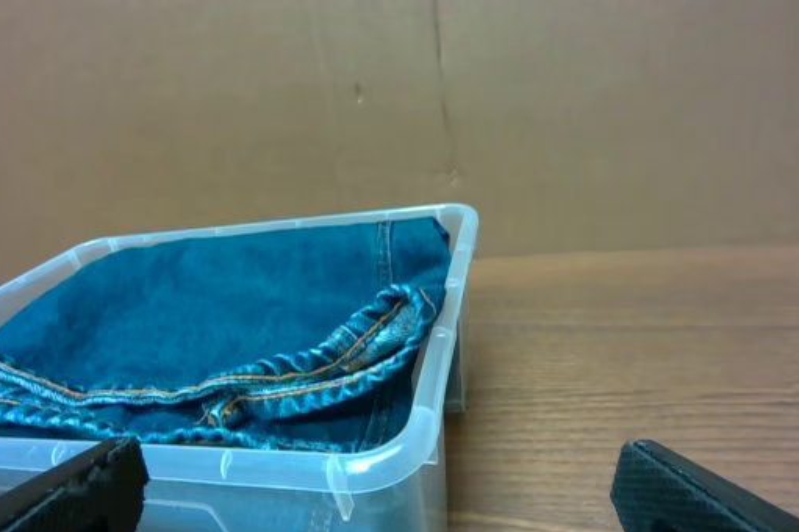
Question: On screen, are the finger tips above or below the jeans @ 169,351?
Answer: Below

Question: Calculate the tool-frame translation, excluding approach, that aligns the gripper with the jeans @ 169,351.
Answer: Left by 12.9cm and down by 9.7cm

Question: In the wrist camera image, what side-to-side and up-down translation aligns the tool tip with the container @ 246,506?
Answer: Left by 5.3cm and down by 9.3cm

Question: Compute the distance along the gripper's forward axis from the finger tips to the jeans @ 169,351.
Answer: 19.0cm

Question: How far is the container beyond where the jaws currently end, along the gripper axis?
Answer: 7.3cm

